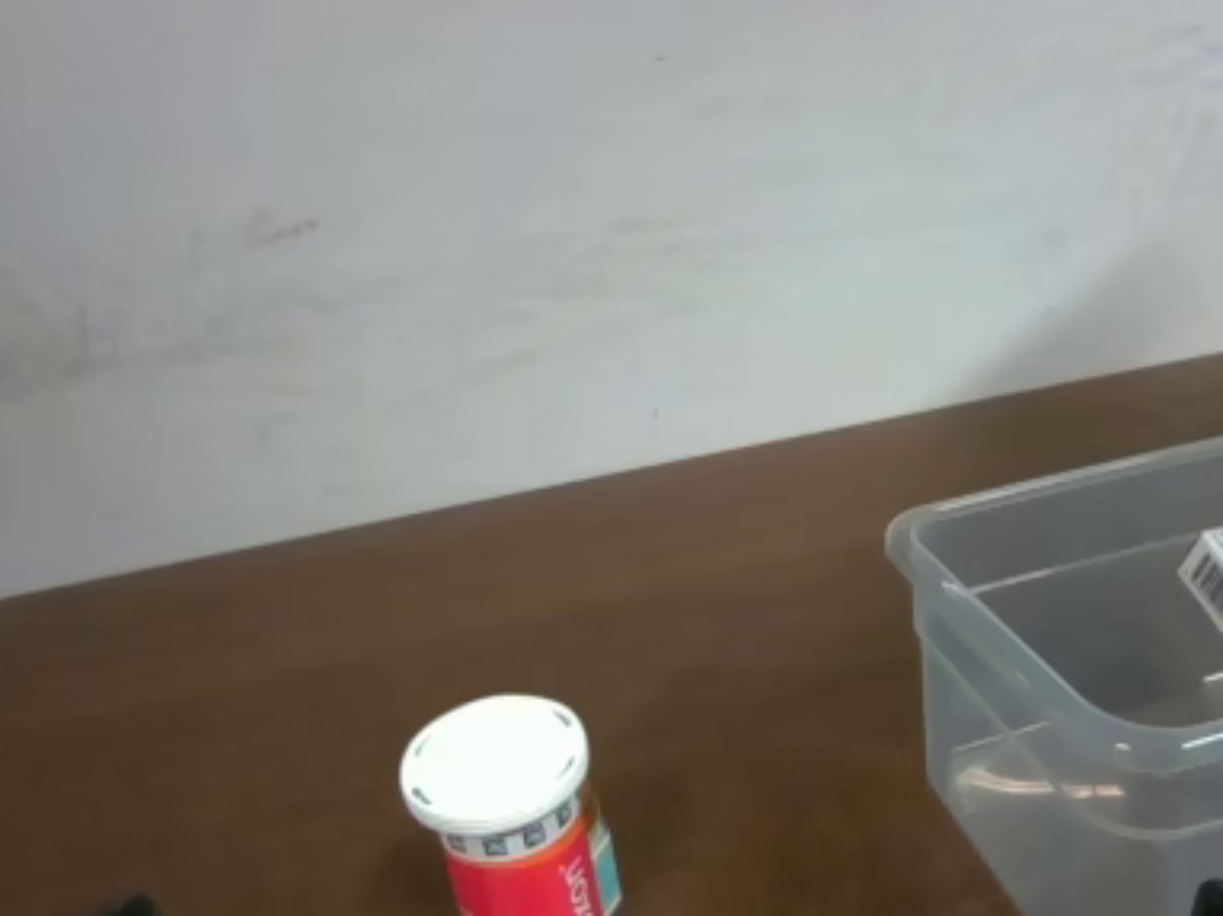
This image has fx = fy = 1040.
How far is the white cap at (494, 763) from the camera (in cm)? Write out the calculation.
True size ~ 3.2 cm
Endpoints: (403, 794), (582, 735)
Size in the image = sqrt((582 - 403)**2 + (794 - 735)**2) = 188 px
Depth = focal length * true size / size in the image = 1040 * 3.2 / 188 = 17.7 cm
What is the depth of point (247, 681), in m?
0.478
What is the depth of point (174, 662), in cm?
50.3
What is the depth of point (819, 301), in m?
0.627
